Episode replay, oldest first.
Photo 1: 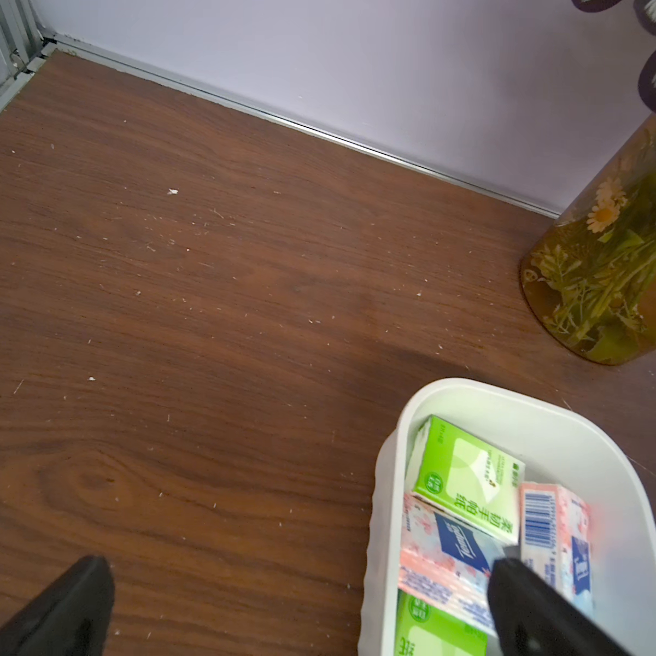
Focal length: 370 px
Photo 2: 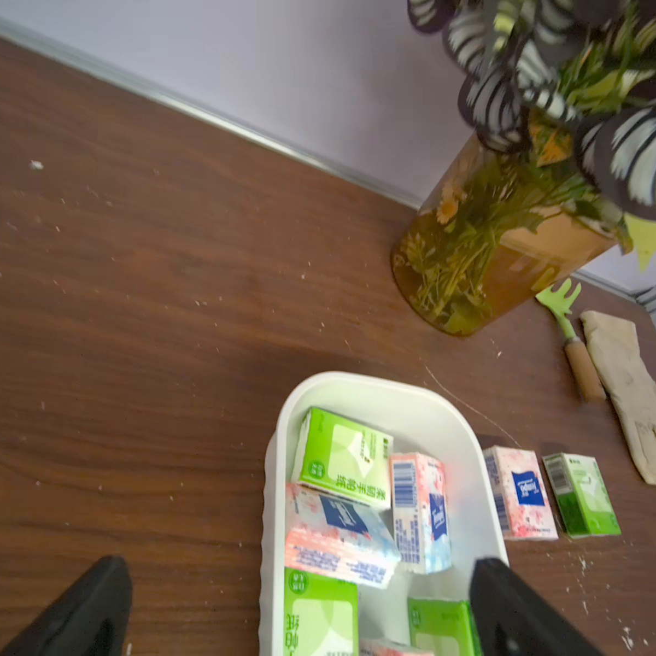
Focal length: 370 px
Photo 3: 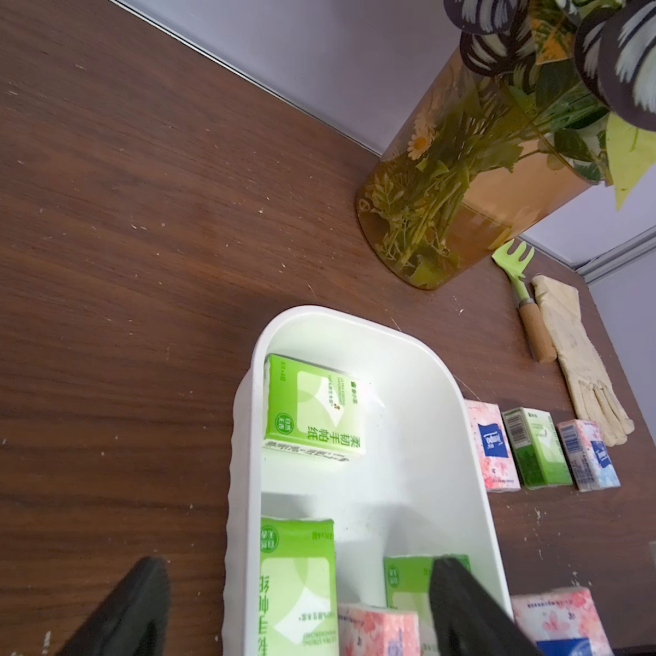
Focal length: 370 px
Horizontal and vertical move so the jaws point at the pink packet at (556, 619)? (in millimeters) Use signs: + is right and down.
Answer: 170, 176
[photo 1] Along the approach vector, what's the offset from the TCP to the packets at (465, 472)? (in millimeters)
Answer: 122
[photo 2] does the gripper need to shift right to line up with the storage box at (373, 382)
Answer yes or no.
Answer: yes
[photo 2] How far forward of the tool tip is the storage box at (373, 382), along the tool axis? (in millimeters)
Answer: 169
